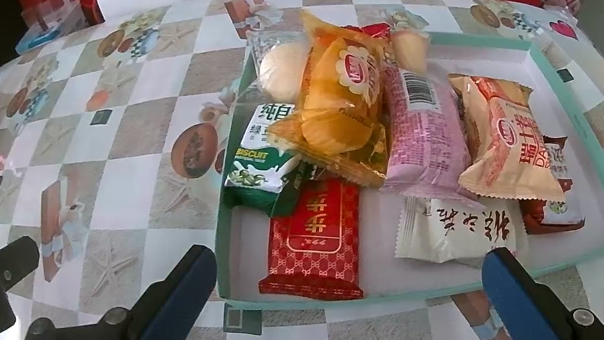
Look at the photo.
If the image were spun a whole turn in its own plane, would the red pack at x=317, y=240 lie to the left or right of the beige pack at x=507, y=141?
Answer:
Left.
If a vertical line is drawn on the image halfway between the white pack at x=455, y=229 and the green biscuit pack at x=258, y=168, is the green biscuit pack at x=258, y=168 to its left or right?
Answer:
Left.
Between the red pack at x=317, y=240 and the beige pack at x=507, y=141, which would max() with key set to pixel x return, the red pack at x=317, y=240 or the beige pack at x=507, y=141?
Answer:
The beige pack.
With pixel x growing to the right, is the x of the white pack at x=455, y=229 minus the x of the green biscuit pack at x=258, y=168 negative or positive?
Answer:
Positive.
